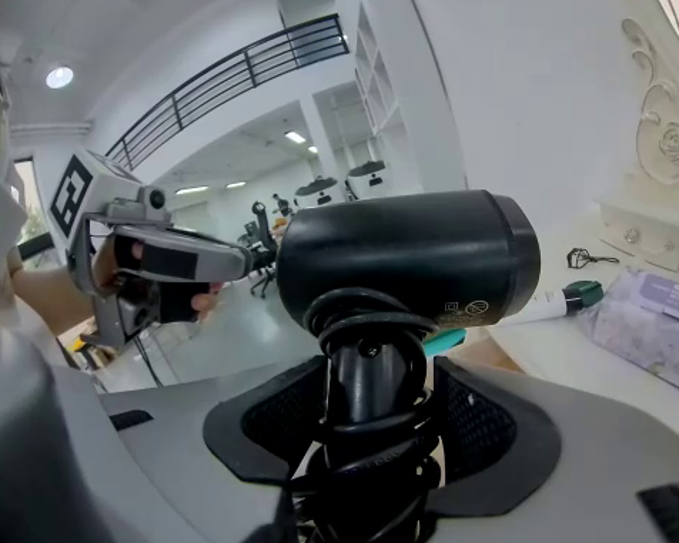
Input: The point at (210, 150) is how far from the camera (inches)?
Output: 132.2
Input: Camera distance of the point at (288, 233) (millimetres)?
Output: 101
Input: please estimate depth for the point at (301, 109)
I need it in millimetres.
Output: 2819
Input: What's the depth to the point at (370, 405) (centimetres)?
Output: 7.6
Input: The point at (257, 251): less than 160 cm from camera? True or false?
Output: False
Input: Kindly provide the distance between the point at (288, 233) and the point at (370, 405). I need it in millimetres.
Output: 82
